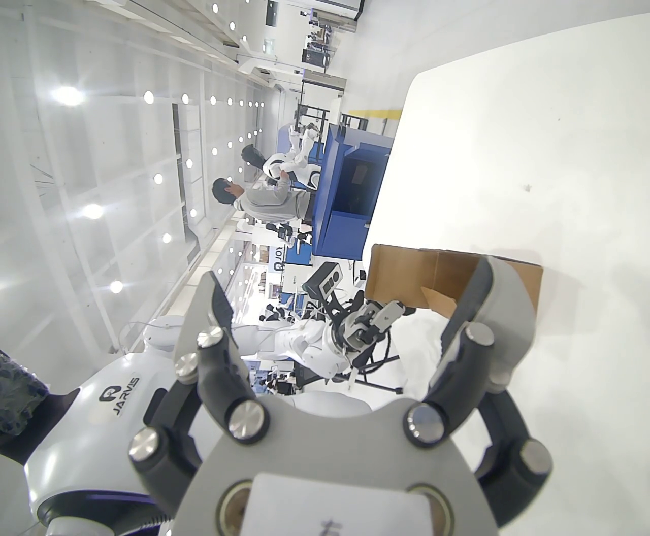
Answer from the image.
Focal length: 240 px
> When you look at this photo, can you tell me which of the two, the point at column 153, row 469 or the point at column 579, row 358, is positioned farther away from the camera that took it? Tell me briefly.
The point at column 579, row 358 is further.
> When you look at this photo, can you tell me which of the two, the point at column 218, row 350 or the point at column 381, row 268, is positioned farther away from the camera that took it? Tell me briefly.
The point at column 381, row 268 is further.
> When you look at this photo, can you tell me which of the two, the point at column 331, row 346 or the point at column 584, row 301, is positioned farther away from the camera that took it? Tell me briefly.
The point at column 331, row 346 is further.
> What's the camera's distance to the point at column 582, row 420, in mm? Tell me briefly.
It's roughly 203 millimetres from the lens.
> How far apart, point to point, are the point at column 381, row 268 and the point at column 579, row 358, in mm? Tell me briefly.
approx 211 millimetres
